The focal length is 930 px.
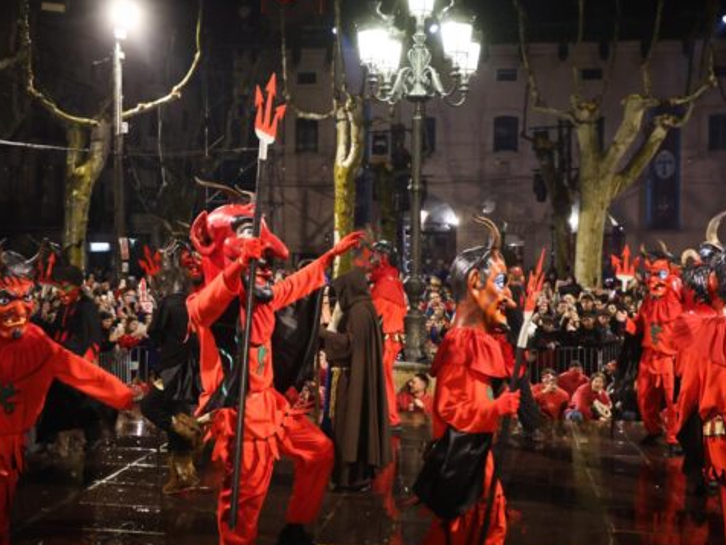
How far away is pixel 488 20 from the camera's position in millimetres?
36231

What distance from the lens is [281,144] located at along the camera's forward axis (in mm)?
37460

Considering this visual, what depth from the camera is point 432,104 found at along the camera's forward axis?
3786cm

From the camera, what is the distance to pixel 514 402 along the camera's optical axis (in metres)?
5.19

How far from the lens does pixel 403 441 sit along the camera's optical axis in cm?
1077

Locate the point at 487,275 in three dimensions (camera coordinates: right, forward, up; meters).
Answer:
(0.75, 5.58, -0.02)

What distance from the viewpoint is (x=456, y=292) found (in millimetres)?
5700

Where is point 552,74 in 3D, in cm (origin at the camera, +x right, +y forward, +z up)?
(741, 3598, 774)

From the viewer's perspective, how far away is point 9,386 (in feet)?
19.3

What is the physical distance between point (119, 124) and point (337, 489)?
11.0 m

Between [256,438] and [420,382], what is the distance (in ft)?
22.6

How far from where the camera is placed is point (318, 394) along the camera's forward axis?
366 inches

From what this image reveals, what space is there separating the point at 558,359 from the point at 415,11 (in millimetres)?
6236

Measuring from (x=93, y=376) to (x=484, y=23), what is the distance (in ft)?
106

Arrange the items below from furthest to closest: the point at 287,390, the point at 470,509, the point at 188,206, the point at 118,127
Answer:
the point at 188,206
the point at 118,127
the point at 287,390
the point at 470,509

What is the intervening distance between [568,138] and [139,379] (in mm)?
23792

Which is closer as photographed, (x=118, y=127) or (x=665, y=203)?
(x=118, y=127)

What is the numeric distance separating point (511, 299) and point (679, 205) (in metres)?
32.2

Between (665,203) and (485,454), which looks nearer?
(485,454)

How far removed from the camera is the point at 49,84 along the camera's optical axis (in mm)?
33608

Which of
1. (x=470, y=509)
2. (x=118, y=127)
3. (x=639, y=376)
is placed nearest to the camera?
(x=470, y=509)

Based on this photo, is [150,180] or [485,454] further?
[150,180]

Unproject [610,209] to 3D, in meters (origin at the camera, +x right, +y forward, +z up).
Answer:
(9.62, 35.81, 2.43)
